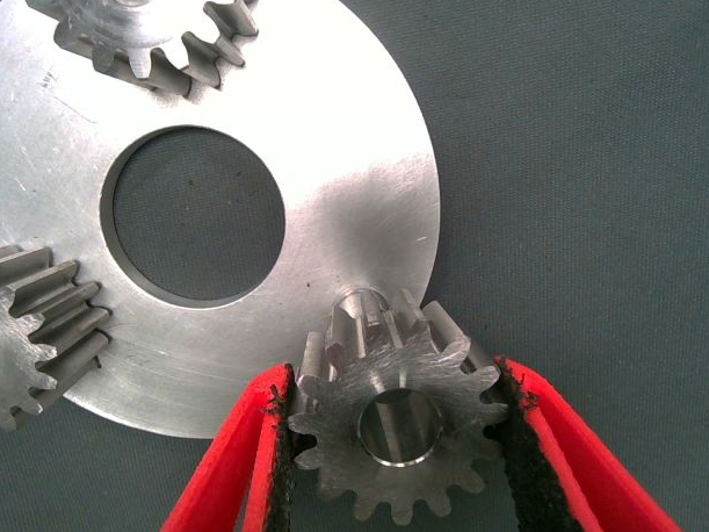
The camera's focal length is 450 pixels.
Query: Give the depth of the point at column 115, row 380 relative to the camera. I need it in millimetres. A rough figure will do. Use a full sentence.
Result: The distance from the camera to the point at column 115, row 380 is 130 mm.
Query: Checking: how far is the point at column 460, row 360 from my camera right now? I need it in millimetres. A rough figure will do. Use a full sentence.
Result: Judging by eye, the point at column 460, row 360 is 78 mm from the camera.
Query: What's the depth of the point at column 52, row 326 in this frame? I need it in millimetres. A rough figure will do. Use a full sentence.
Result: The camera is separated from the point at column 52, row 326 by 106 mm.
